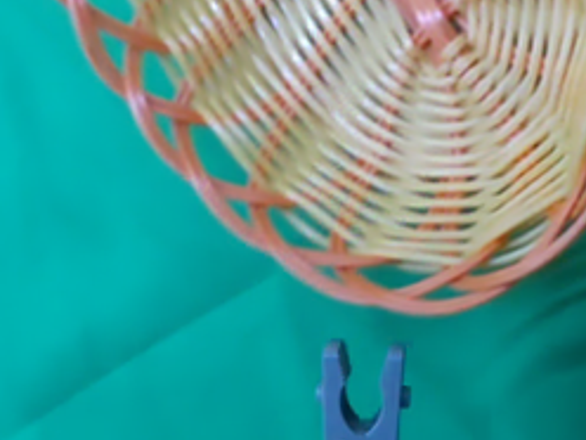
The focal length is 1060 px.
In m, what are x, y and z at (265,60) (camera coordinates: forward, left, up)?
(0.294, 0.007, 0.044)

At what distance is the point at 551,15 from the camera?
0.247m

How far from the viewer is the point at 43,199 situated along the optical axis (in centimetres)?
37.2

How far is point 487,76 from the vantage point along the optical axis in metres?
0.260

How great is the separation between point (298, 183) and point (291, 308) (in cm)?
5.8

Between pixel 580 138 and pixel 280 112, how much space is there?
90mm

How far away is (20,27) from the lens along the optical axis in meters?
0.357

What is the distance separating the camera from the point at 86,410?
1.272ft

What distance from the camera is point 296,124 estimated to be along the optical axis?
0.953 ft

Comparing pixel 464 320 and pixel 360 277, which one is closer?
pixel 360 277

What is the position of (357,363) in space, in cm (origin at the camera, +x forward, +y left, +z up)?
(31.9, -1.9, -4.3)

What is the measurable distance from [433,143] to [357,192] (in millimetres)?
24

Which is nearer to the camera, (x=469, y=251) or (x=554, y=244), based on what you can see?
(x=554, y=244)

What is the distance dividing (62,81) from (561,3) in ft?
0.574

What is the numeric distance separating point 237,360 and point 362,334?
0.163 feet

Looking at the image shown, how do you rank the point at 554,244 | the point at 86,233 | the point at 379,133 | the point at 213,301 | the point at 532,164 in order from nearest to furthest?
the point at 554,244, the point at 532,164, the point at 379,133, the point at 213,301, the point at 86,233

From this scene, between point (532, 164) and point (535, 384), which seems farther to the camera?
point (535, 384)

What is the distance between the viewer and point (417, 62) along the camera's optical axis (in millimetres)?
271

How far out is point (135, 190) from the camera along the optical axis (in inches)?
13.73

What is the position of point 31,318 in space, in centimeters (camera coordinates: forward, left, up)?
(39.0, 9.3, -3.5)

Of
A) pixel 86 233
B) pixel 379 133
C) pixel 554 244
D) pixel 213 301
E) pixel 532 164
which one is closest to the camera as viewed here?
pixel 554 244

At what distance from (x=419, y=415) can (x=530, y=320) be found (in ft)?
0.160

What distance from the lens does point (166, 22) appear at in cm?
29.4
